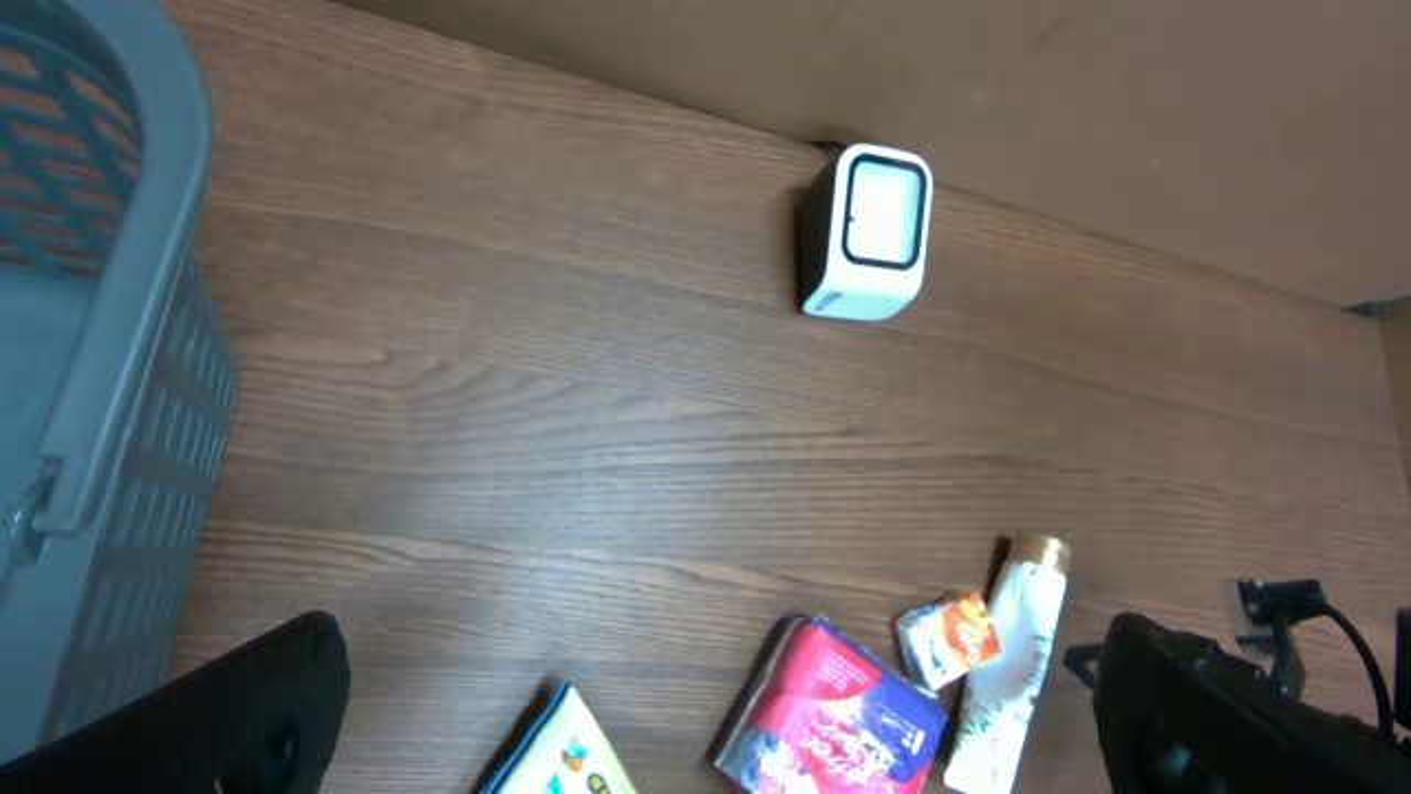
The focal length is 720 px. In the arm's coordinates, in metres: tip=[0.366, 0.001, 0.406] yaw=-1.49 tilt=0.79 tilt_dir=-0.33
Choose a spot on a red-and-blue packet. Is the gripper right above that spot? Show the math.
Red-and-blue packet: at (834, 728)
Where the gripper would land: (468, 593)
Error right in the image ≈ 0.237 m
Error up in the image ≈ -0.085 m
Image right, in the arm's axes = (cos(yaw), sin(yaw)) = (cos(-1.49), sin(-1.49)) = (0.081, -0.997)
Image up, in the arm's axes = (-sin(yaw), cos(yaw)) = (0.997, 0.081)
Move = error right × image right + error up × image up = 0.237 × (0.081, -0.997) + (-0.085) × (0.997, 0.081) = (-0.066, -0.243) m
Goal = tip + move = (0.366, 0.001) + (-0.066, -0.243) = (0.300, -0.242) m
Length of the move = √((-0.066)² + (-0.243)²) = 0.252 m
Lined up (within 0.02 m)? 0.252 ≥ 0.02, so no
